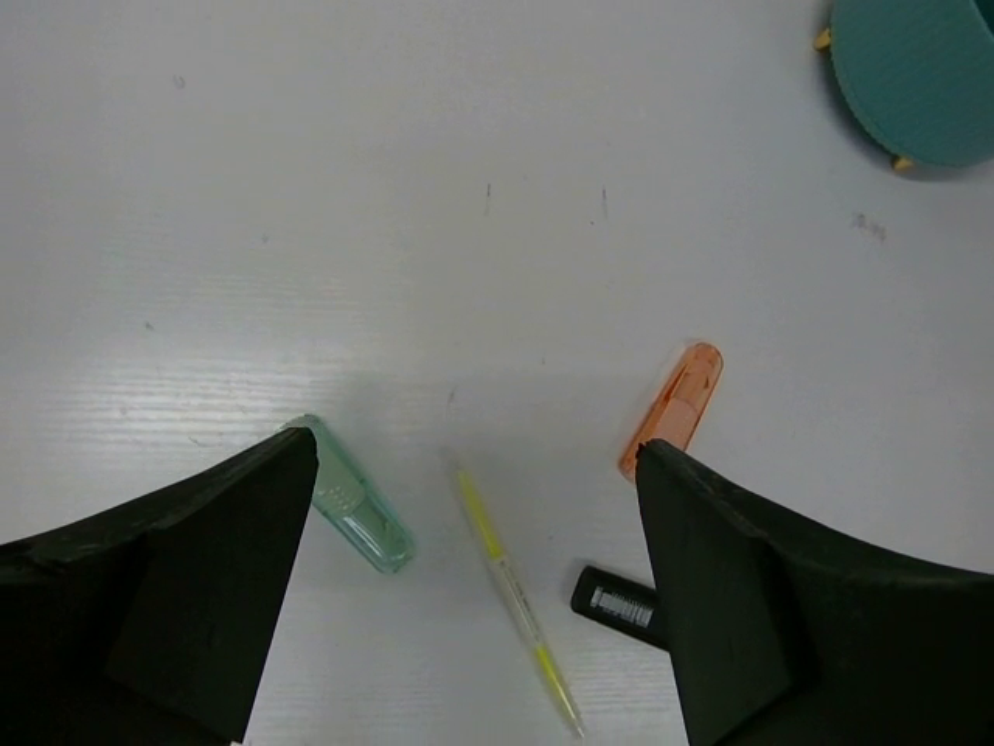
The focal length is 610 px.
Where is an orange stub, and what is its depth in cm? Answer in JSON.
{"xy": [676, 407], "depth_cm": 31.8}
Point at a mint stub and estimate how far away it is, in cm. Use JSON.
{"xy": [354, 504], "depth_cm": 27.5}
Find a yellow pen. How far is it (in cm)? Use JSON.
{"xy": [513, 597], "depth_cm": 30.1}
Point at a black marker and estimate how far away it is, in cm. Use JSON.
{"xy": [620, 603], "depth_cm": 30.1}
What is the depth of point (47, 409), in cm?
25.8
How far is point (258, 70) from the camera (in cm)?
28.9
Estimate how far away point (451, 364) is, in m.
0.30
